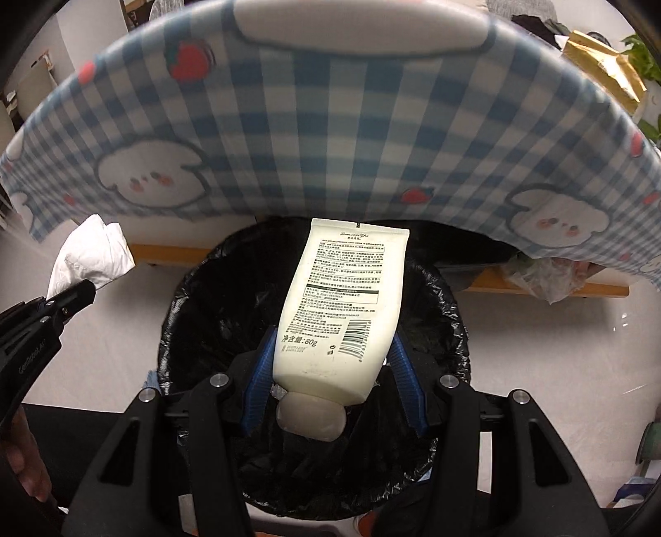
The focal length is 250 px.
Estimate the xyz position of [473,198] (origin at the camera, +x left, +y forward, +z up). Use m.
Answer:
(-0.099, 0.161, 0.051)

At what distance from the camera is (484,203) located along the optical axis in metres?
0.16

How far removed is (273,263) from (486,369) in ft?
1.53

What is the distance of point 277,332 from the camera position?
112 millimetres

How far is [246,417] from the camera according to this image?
6.4 cm

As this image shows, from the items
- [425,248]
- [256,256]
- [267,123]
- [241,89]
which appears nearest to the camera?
[241,89]

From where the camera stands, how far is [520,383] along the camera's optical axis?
16.51 inches

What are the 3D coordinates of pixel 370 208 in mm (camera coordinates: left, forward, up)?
(-24, 182, 44)

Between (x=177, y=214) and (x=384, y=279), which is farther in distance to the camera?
(x=177, y=214)

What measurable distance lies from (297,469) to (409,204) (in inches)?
10.85

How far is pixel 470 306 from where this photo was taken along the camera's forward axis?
1.586ft

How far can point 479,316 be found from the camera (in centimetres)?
47.6

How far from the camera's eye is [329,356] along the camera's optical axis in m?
0.10

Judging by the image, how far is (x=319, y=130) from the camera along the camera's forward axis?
0.373 feet

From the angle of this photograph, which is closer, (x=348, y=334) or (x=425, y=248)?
(x=348, y=334)

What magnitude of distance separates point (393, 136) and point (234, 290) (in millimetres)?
216

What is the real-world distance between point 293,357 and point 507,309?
0.56 meters

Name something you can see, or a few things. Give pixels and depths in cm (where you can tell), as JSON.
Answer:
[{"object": "crumpled clear plastic bag", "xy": [544, 275]}, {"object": "blue checked tablecloth", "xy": [330, 124], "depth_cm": 11.0}, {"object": "cream-coloured tube", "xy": [338, 305], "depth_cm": 11.6}, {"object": "gold packet", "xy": [603, 69]}, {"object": "open bin", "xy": [193, 330], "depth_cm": 21.8}]
